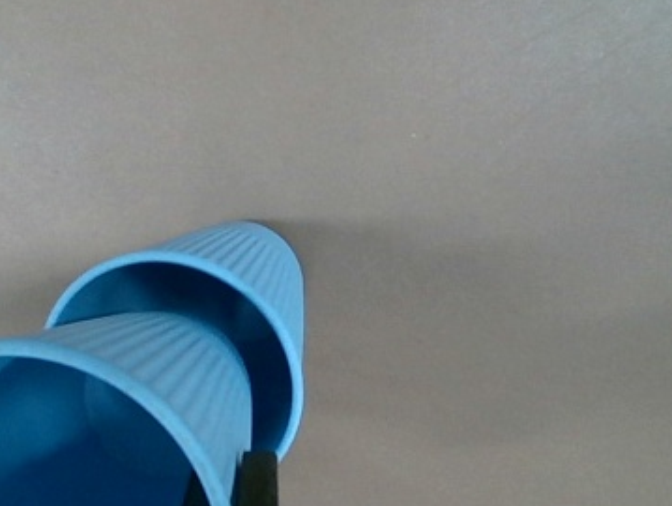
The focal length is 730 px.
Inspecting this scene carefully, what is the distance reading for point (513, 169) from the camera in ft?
1.019

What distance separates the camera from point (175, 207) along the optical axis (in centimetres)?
31.7

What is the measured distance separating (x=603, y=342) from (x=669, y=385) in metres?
0.034

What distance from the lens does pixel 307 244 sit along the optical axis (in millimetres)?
319

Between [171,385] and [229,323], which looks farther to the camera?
[229,323]

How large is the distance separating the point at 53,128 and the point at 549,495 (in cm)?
27.5

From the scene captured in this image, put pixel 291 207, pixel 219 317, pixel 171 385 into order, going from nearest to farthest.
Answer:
1. pixel 171 385
2. pixel 219 317
3. pixel 291 207

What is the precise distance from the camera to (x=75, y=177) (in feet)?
1.033

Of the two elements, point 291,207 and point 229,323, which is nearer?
point 229,323

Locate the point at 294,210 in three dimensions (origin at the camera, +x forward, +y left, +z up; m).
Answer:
(0.316, 0.018, 0.019)

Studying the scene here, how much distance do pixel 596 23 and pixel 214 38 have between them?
158mm

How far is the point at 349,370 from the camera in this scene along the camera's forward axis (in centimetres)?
32.7

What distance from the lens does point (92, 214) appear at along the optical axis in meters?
0.317

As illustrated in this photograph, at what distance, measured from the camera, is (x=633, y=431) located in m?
0.327

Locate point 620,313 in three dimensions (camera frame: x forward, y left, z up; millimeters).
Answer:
(319, -121, -26)

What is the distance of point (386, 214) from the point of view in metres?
0.315

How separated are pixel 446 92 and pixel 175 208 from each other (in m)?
0.128

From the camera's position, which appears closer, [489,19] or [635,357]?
[489,19]

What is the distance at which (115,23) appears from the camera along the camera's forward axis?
30.3cm

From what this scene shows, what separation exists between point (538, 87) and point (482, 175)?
4.3 centimetres

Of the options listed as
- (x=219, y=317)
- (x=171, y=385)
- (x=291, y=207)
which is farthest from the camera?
(x=291, y=207)

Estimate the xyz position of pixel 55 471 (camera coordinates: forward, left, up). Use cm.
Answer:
(19.9, 7.8, -6.1)

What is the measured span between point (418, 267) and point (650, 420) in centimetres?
12.1
